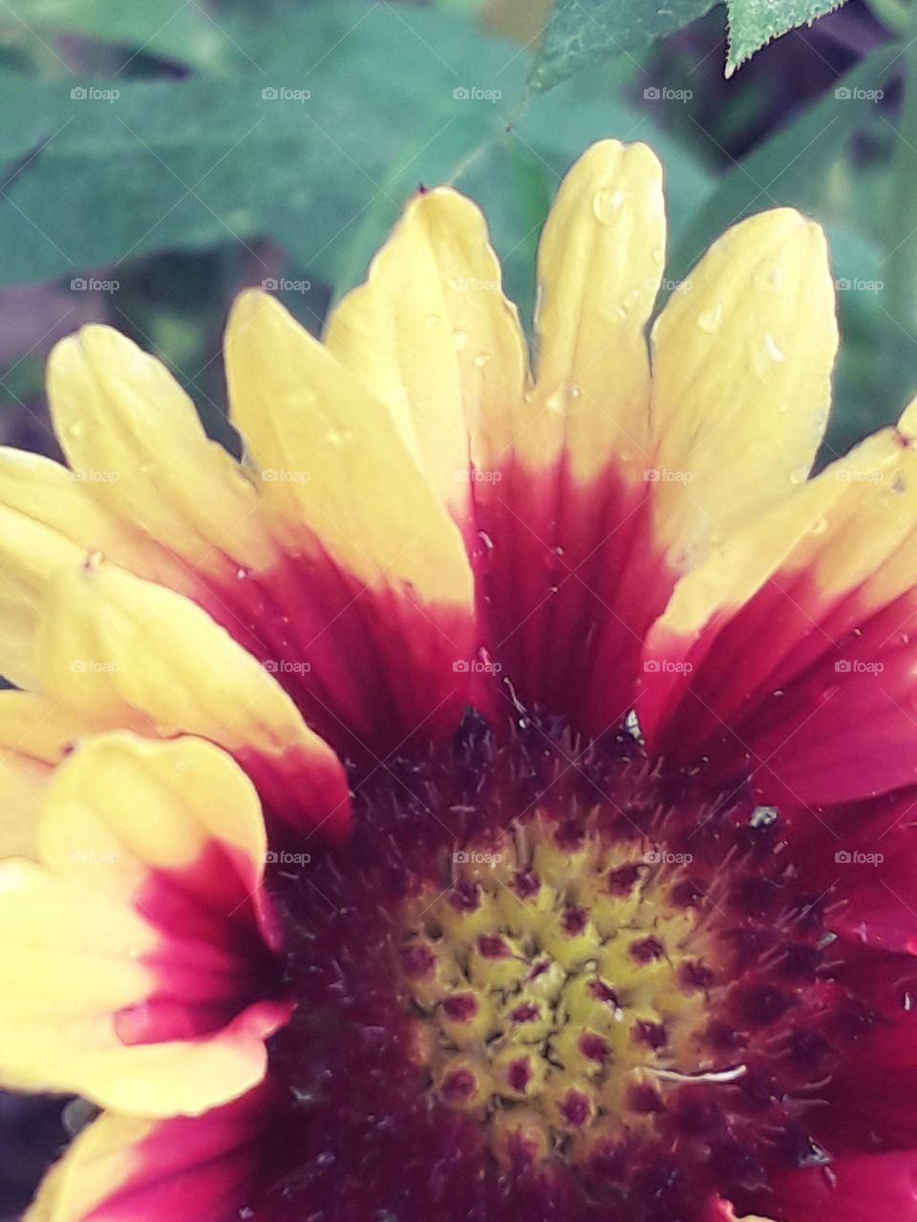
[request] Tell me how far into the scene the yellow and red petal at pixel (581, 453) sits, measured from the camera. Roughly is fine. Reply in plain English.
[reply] Looks like 10 cm.
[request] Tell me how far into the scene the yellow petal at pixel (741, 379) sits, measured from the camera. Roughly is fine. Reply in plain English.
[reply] Looks like 9 cm.
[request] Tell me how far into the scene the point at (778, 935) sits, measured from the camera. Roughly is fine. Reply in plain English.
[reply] Looks like 10 cm.
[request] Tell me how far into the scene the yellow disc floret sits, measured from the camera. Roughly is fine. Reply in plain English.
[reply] Looks like 10 cm.
